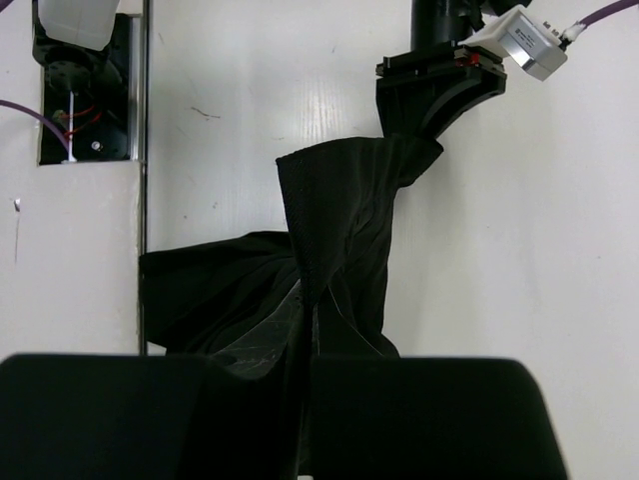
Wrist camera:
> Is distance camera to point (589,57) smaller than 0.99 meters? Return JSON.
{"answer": true}
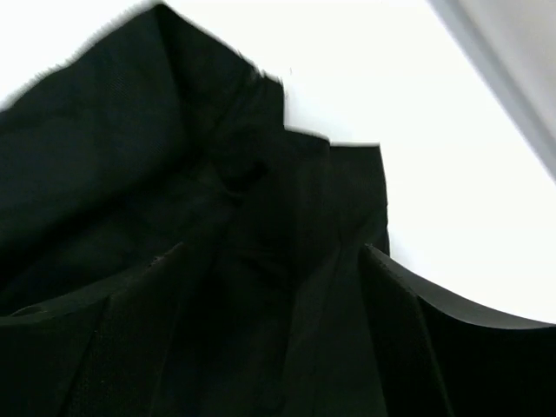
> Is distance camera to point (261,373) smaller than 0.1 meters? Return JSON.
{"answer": false}
